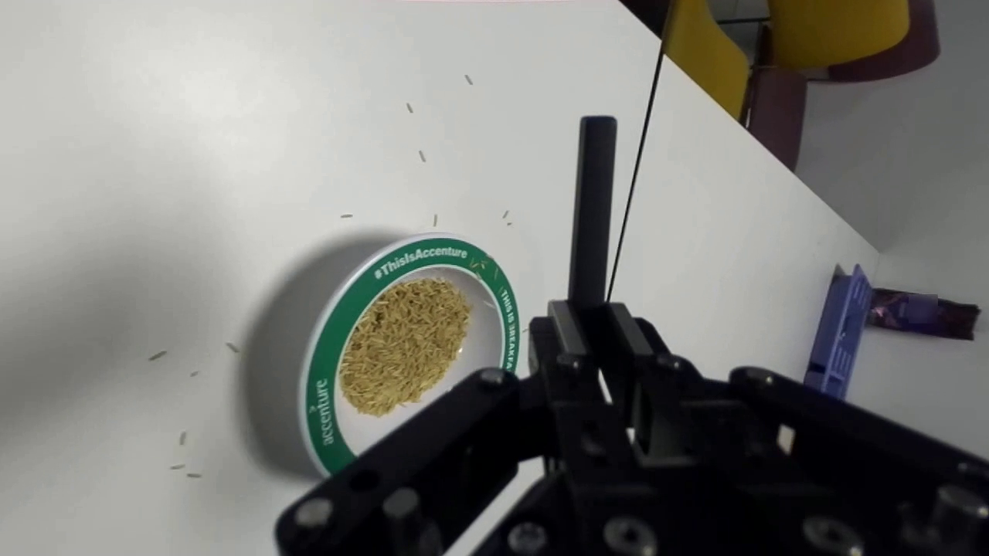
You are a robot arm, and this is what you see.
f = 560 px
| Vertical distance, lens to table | 29.7 centimetres |
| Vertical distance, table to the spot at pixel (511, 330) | 4.7 centimetres |
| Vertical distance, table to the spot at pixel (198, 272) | 0.0 centimetres |
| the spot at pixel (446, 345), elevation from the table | 2.3 centimetres |
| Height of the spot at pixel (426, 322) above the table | 2.5 centimetres |
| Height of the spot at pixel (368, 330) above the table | 2.0 centimetres |
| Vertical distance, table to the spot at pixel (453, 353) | 2.1 centimetres |
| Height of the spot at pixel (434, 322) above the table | 2.5 centimetres |
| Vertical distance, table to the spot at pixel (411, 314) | 2.5 centimetres |
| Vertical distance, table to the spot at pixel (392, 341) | 2.1 centimetres |
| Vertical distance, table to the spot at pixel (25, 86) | 0.0 centimetres |
